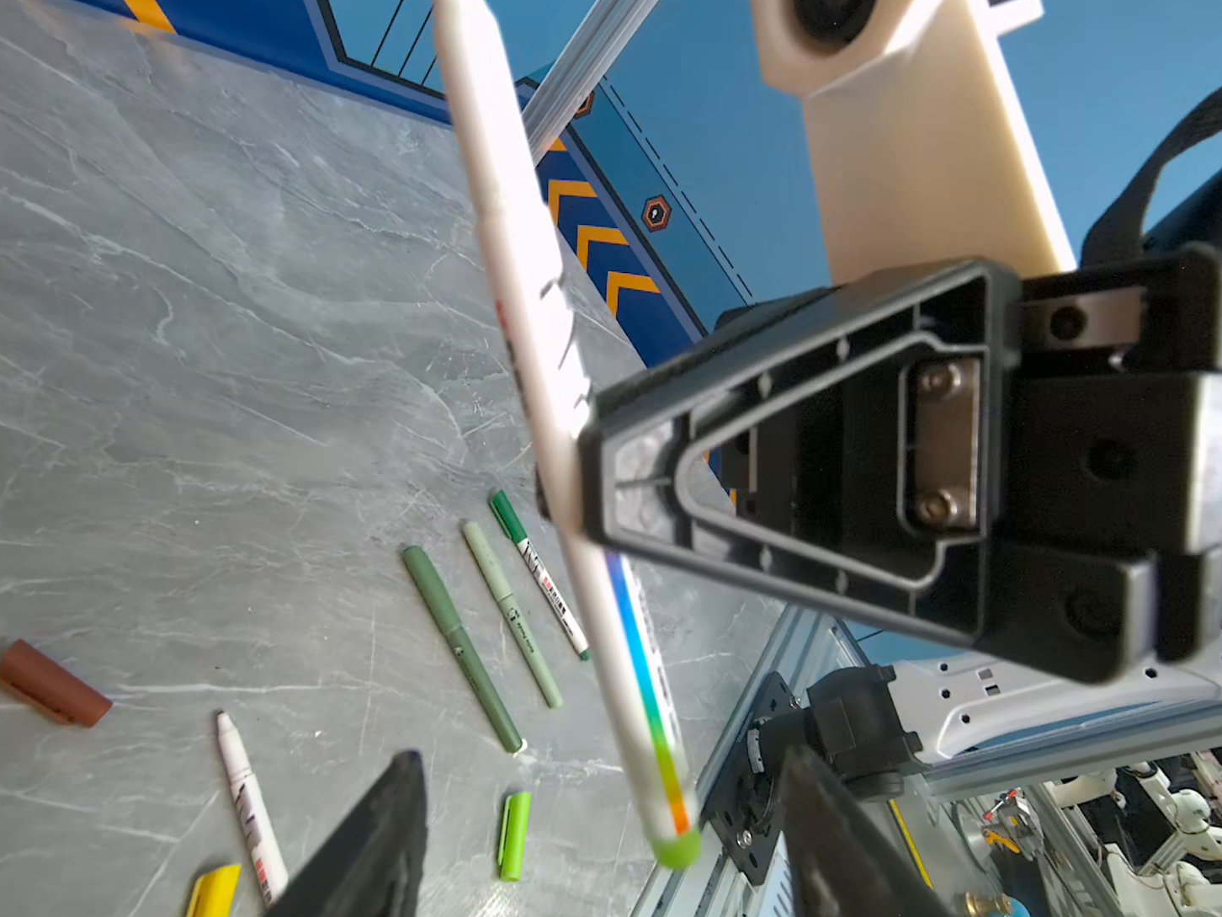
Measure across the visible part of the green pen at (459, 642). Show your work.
True span: about 14.0 cm
Endpoints: (409, 546), (517, 751)
Span in pixels = sqrt((517 - 409)^2 + (751 - 546)^2) = 232 px
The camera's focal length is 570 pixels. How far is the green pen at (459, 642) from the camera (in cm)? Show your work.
Depth = focal length * true span / span in pixels = 570 * 14.0 / 232 = 34.4 cm
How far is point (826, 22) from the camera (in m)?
0.12
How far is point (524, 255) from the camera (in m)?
0.07
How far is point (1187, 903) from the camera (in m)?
0.96
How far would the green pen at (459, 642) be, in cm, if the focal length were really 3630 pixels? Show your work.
Depth = focal length * true span / span in pixels = 3630 * 14.0 / 232 = 219.1 cm
